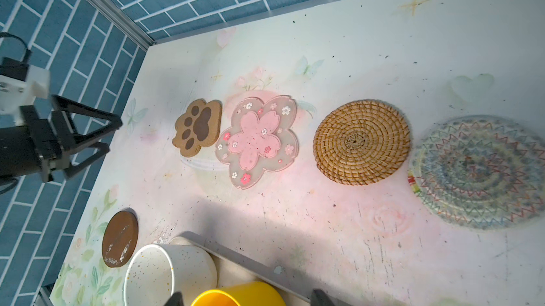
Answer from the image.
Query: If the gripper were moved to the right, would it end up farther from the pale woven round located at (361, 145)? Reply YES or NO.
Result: NO
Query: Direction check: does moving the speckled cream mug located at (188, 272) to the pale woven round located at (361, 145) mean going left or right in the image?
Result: Right
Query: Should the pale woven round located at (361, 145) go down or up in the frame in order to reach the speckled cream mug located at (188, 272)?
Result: Down
